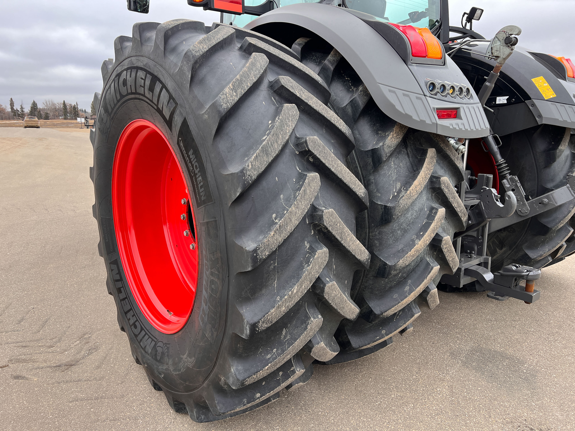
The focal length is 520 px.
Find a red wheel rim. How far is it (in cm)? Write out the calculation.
Position in the image: (155, 226)
Edges: (137, 119), (170, 333)
Span in pixels = √((170 - 137)² + (333 - 119)²) = 217 px
Physical span ≈ 143.1 cm
Depth = focal length · physical span / span in pixels = 520 · 143.1 / 217 = 342.9 cm
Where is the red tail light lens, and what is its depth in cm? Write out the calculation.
Position in the image: (421, 41)
Edges: (389, 22), (442, 57)
Span in pixels = √((442 - 389)² + (57 - 22)²) = 64 px
Physical span ≈ 29.8 cm
Depth = focal length · physical span / span in pixels = 520 · 29.8 / 64 = 242.1 cm
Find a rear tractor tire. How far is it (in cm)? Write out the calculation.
Position in the image: (225, 212)
Edges: (196, 22), (251, 407)
Span in pixels = √((251 - 196)² + (407 - 22)²) = 389 px
Physical span ≈ 170.9 cm
Depth = focal length · physical span / span in pixels = 520 · 170.9 / 389 = 228.5 cm
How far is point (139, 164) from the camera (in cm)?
330.8
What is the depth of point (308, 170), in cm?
211.9
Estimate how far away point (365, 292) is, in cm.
249.4
